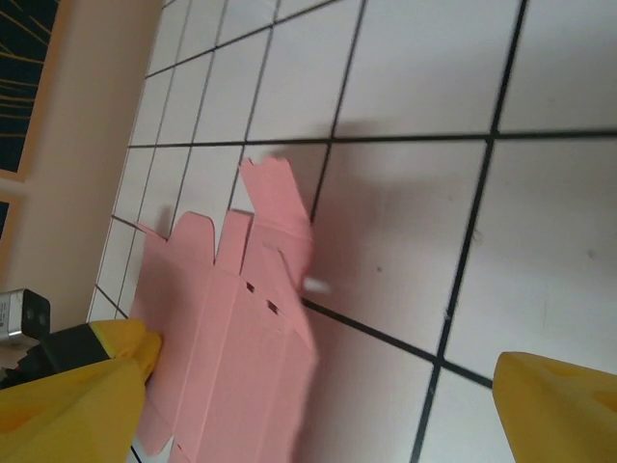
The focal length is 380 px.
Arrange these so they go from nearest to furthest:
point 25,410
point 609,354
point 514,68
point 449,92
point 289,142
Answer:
point 25,410 < point 609,354 < point 514,68 < point 449,92 < point 289,142

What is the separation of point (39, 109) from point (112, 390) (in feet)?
1.906

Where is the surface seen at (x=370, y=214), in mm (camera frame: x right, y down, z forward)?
(34, -11, 205)

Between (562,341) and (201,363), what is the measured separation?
248mm

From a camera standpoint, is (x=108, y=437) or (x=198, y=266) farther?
(x=198, y=266)

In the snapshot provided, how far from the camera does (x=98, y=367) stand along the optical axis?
84 millimetres

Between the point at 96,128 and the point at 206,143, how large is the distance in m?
0.300

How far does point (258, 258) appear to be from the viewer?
26.9cm

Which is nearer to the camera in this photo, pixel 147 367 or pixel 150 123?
pixel 147 367

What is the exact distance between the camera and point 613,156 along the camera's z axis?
132 mm

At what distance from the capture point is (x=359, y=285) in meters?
0.203

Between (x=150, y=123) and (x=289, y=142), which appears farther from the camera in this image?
(x=150, y=123)

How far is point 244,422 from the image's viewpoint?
249mm

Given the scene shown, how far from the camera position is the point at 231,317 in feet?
0.921

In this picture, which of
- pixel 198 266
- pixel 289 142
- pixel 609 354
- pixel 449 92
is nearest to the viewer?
pixel 609 354

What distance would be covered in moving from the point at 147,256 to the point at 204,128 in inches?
6.05

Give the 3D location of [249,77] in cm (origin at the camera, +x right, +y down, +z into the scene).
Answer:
(-5.0, -13.5, 32.4)

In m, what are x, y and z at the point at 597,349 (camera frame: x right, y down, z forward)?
(0.097, 0.038, 0.126)

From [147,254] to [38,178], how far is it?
247 millimetres

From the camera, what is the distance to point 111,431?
8.1cm

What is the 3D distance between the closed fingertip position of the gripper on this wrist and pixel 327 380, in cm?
12.2

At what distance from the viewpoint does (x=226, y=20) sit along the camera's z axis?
376 mm

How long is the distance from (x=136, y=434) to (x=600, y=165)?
0.408m

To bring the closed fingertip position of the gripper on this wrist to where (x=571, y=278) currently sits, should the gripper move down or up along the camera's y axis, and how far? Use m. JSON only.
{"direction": "up", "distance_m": 0.019}

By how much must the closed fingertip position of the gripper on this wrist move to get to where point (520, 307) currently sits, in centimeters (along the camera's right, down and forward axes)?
(7.9, -0.7, 5.2)

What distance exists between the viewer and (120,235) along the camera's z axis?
49.3 cm

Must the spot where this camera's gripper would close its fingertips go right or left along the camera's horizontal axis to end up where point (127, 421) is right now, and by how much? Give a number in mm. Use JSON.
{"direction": "left", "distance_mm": 44}
